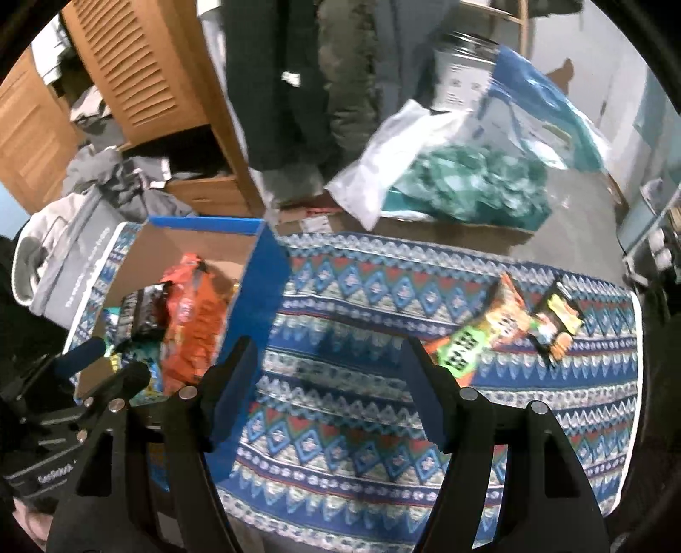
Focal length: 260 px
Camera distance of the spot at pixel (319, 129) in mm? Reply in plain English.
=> 465 millimeters from the camera.
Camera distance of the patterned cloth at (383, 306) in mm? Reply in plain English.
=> 322 millimeters from the camera.
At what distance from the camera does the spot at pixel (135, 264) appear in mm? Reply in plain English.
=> 322 millimeters.
